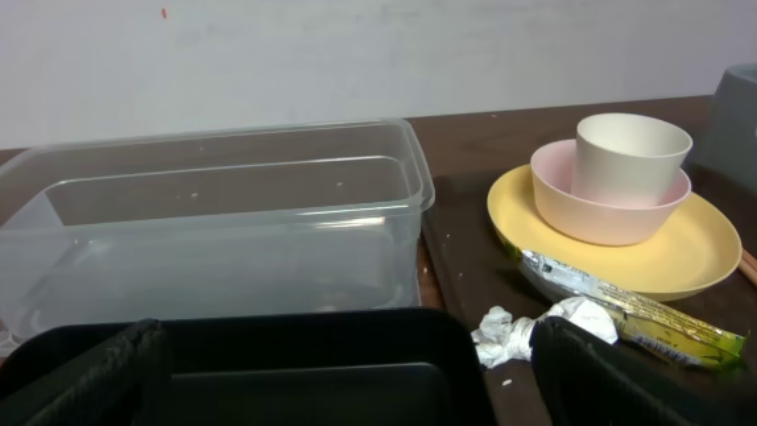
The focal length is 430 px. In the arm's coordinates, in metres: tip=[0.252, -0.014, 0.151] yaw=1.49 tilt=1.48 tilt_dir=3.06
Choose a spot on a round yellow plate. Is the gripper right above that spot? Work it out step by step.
Round yellow plate: pixel (669, 267)
Spot straight below the gripper: below the image
Error right in the image ≈ 0.236 m
Error up in the image ≈ 0.179 m
Image right, in the arm's axes = (cos(yaw), sin(yaw)) = (cos(1.49), sin(1.49)) = (0.081, 0.997)
Image up, in the arm's axes = (-sin(yaw), cos(yaw)) = (-0.997, 0.081)
Move = error right × image right + error up × image up = 0.236 × (0.081, 0.997) + 0.179 × (-0.997, 0.081) = (-0.159, 0.250) m
New position = tip + move = (0.252, -0.014) + (-0.159, 0.250) = (0.093, 0.236) m
Distance to move = √((-0.159)² + 0.250²) = 0.296 m
Lined up (within 0.02 m)? 0.296 ≥ 0.02, so no
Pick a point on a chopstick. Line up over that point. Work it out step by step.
Chopstick: pixel (745, 267)
Spot straight below the gripper: below the image
Error right in the image ≈ 0.290 m
Error up in the image ≈ 0.176 m
Image right, in the arm's axes = (cos(yaw), sin(yaw)) = (cos(1.49), sin(1.49)) = (0.081, 0.997)
Image up, in the arm's axes = (-sin(yaw), cos(yaw)) = (-0.997, 0.081)
Move = error right × image right + error up × image up = 0.290 × (0.081, 0.997) + 0.176 × (-0.997, 0.081) = (-0.152, 0.303) m
New position = tip + move = (0.252, -0.014) + (-0.152, 0.303) = (0.100, 0.289) m
Distance to move = √((-0.152)² + 0.303²) = 0.339 m
Already lined up (within 0.02 m)? 0.339 ≥ 0.02, so no
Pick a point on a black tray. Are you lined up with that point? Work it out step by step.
Black tray: pixel (376, 367)
Spot straight below the gripper: below the image
Error right in the image ≈ 0.011 m
Error up in the image ≈ 0.107 m
Image right, in the arm's axes = (cos(yaw), sin(yaw)) = (cos(1.49), sin(1.49)) = (0.081, 0.997)
Image up, in the arm's axes = (-sin(yaw), cos(yaw)) = (-0.997, 0.081)
Move = error right × image right + error up × image up = 0.011 × (0.081, 0.997) + 0.107 × (-0.997, 0.081) = (-0.106, 0.020) m
New position = tip + move = (0.252, -0.014) + (-0.106, 0.020) = (0.146, 0.006) m
Distance to move = √((-0.106)² + 0.020²) = 0.108 m
Lined up (within 0.02 m)? 0.108 ≥ 0.02, so no
